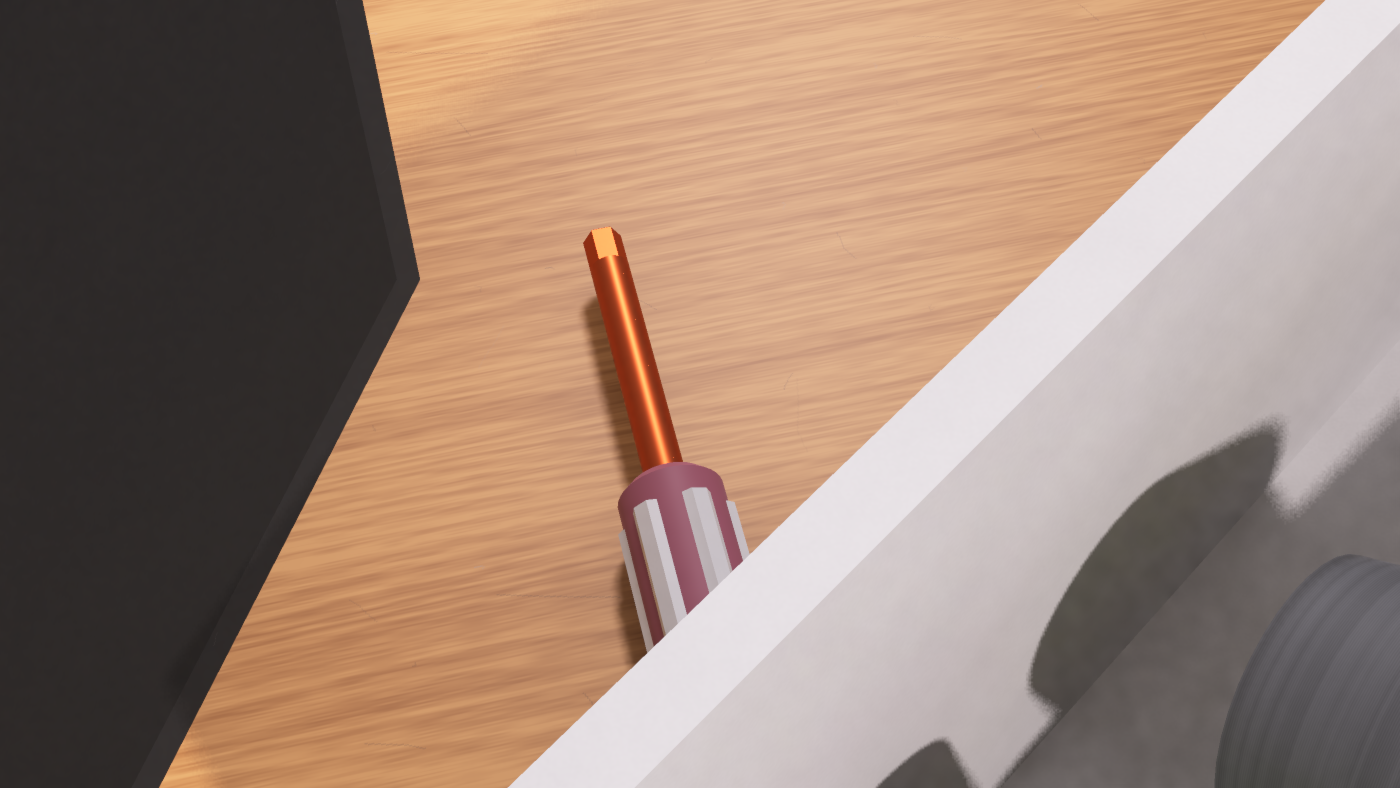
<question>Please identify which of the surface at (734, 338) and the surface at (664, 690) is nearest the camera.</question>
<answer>It's the surface at (664, 690).</answer>
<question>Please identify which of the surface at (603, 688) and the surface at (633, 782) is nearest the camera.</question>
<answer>It's the surface at (633, 782).</answer>
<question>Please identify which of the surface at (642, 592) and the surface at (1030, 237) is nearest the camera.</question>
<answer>It's the surface at (642, 592).</answer>
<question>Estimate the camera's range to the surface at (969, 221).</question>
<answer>Its depth is about 519 millimeters.</answer>
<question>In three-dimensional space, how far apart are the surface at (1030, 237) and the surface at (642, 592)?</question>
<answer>Looks like 149 millimeters.</answer>
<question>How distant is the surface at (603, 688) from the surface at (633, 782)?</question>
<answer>It comes to 198 millimeters.</answer>
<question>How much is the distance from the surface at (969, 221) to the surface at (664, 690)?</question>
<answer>Roughly 287 millimeters.</answer>
